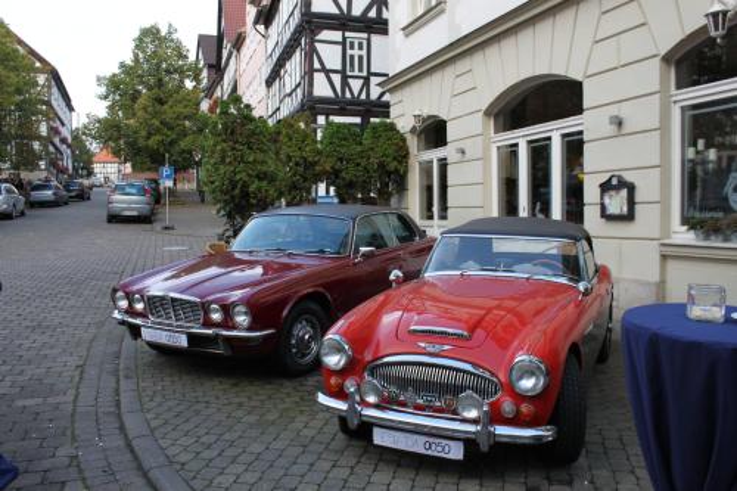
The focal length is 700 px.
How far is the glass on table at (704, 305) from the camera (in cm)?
336.3
